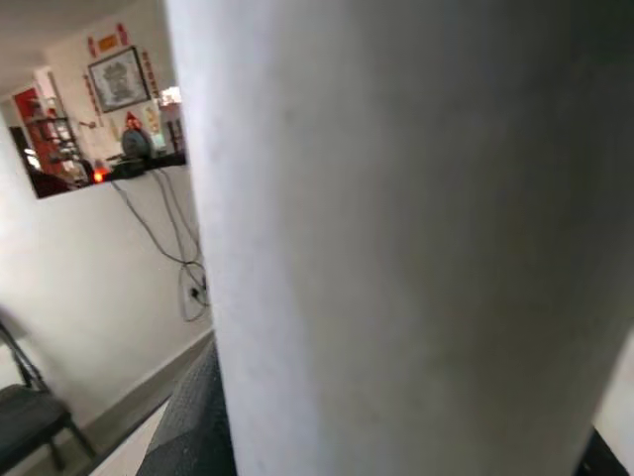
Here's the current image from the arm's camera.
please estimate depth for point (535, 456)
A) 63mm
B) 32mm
A

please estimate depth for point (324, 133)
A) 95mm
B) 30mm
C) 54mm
C

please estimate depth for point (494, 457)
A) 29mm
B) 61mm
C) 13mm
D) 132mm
B

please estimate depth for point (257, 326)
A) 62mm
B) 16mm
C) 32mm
A

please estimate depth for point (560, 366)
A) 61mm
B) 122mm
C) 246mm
A

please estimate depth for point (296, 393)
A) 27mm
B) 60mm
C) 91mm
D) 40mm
B

